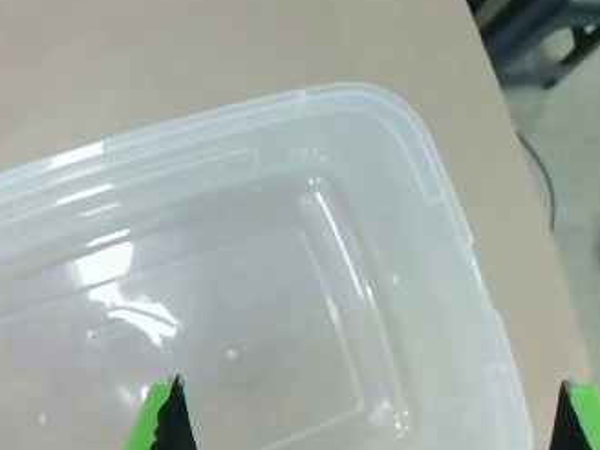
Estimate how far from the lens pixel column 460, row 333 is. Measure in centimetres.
30.1 cm
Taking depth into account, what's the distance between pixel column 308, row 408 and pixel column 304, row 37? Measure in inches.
8.6 in
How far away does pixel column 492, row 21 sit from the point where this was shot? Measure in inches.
43.4 in
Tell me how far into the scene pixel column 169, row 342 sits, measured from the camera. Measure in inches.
13.9 in
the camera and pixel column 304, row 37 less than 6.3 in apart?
No
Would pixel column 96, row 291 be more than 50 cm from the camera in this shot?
No
